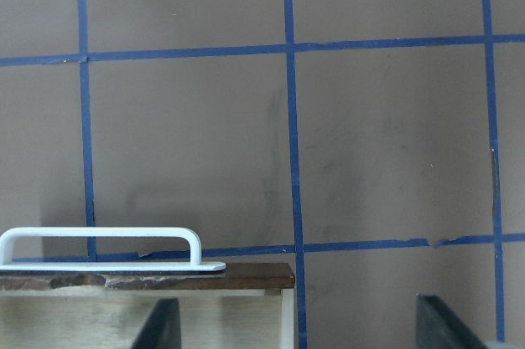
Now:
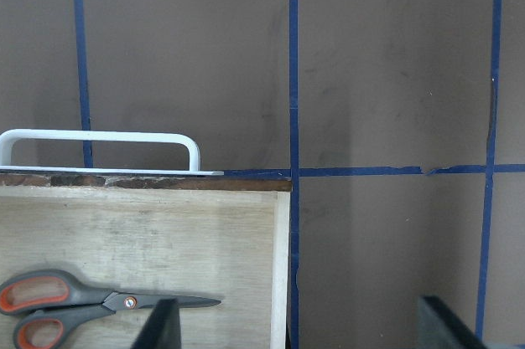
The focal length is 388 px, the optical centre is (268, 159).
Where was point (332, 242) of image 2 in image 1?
[340, 320]
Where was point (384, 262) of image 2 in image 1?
[396, 340]
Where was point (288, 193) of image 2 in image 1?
[290, 289]
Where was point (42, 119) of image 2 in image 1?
[47, 202]
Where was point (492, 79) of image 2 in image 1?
[492, 150]
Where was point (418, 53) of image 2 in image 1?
[416, 126]
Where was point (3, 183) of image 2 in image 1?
[3, 288]
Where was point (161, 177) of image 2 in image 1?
[162, 276]
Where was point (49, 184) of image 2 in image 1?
[48, 287]
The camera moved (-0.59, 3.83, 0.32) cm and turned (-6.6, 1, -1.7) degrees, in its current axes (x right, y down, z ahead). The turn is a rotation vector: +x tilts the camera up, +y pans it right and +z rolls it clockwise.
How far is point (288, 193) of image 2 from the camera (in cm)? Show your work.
In image 1: (290, 289)
Lens distortion: small
Corrected for the turn = (290, 289) rotated by (6.6, -1, 1.7) degrees = (280, 241)
Shift in y = 241 - 193 = 48 px
Pixels from centre = 241 - 159 = 82 px
Depth = (focal length * move down - pixels from centre * move ahead) / shift = (388 * 3.83 - 82 * 0.32) / 48 = (1486.04 - 26.24) / 48 = 1459.8 / 48 = 30.4 cm
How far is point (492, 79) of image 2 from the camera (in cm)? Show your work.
In image 1: (492, 150)
Lens distortion: small
Corrected for the turn = (492, 150) rotated by (6.6, -1, 1.7) degrees = (486, 112)
Shift in y = 112 - 79 = 33 px
Pixels from centre = 112 - 159 = -47 px
Depth = (focal length * move down - pixels from centre * move ahead) / shift = (388 * 3.83 - (-47) * 0.32) / 33 = (1486.04 - (-15.04)) / 33 = 1501.08 / 33 = 45.5 cm
